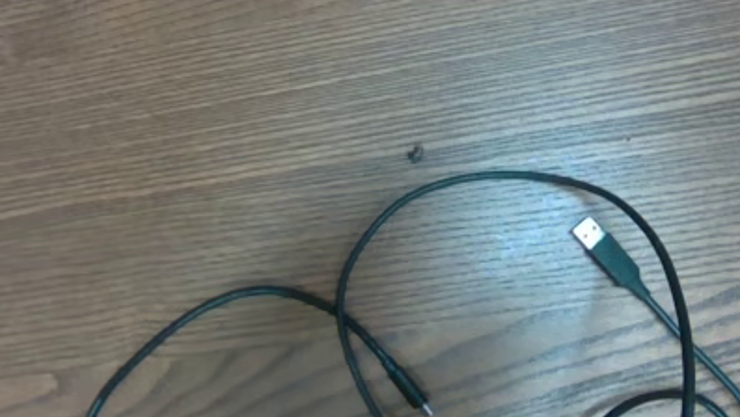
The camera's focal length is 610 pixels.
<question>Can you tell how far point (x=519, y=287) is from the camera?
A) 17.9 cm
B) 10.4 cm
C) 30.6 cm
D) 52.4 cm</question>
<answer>C) 30.6 cm</answer>
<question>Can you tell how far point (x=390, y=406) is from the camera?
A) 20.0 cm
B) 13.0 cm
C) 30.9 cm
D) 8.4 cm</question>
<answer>C) 30.9 cm</answer>
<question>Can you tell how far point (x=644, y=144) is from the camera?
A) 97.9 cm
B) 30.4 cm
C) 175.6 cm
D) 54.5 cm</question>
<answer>B) 30.4 cm</answer>
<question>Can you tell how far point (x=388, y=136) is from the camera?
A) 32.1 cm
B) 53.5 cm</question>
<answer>A) 32.1 cm</answer>
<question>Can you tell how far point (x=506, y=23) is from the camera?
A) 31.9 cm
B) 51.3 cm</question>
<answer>A) 31.9 cm</answer>
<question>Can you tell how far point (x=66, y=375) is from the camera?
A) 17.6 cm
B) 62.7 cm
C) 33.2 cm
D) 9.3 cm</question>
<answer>C) 33.2 cm</answer>
